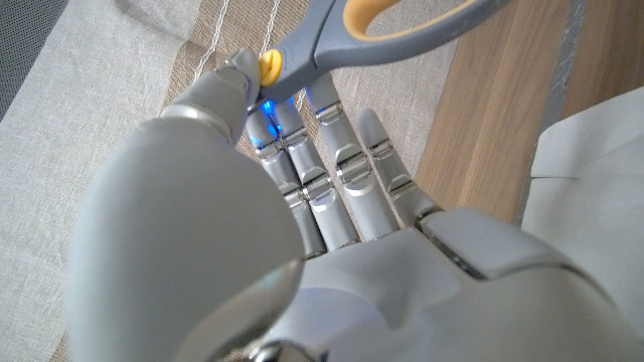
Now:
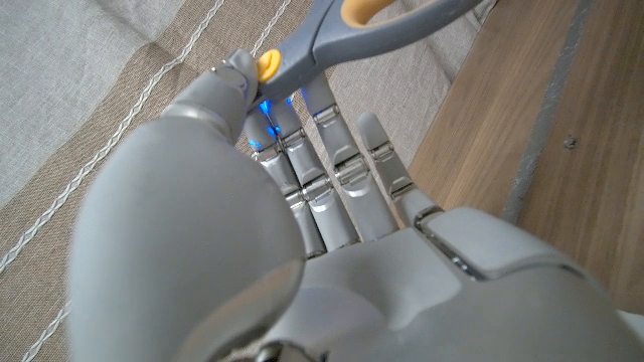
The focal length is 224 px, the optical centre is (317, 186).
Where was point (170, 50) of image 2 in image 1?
[203, 44]
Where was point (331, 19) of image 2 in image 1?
moved
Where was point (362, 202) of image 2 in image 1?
moved
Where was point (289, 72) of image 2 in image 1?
moved
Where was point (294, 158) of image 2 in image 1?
moved
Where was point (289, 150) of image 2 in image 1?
moved
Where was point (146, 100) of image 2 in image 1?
hidden
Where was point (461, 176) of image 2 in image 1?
[503, 62]
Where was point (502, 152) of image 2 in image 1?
[546, 15]
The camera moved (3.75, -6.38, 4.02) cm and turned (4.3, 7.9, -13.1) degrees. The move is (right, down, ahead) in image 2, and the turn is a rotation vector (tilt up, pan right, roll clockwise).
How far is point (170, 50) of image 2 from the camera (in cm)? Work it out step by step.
Match in image 1: (203, 44)
Lens distortion: small, but non-square pixels can throw off triangulation
Estimated depth ≈ 43.4 cm
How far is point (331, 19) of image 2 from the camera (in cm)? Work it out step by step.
Match in image 1: it moved, so can't triangulate
Estimated depth ≈ 8.6 cm
